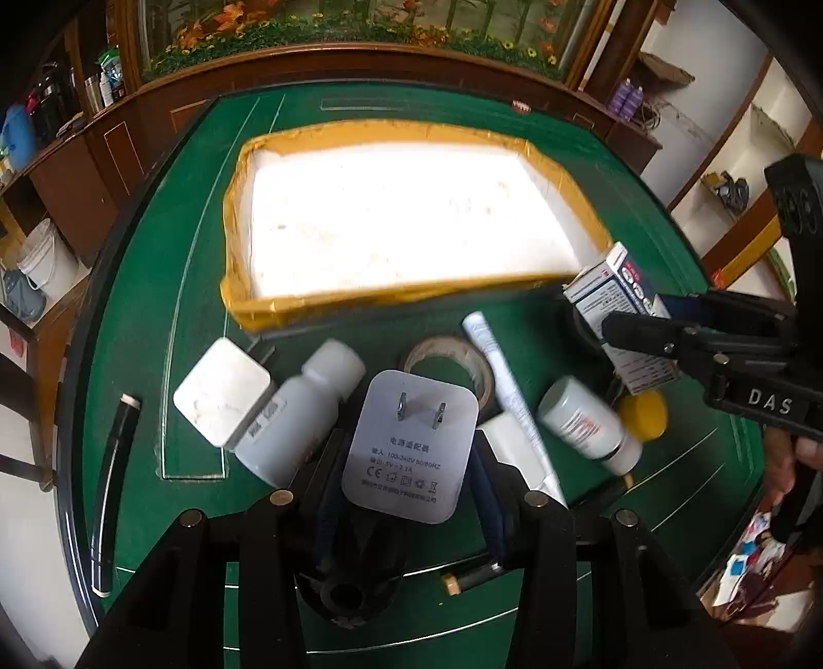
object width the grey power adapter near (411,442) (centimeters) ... 4
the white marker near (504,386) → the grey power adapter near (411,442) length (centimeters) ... 10
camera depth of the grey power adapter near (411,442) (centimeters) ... 10
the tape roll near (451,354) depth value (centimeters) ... 19
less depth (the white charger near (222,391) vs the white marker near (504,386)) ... white charger
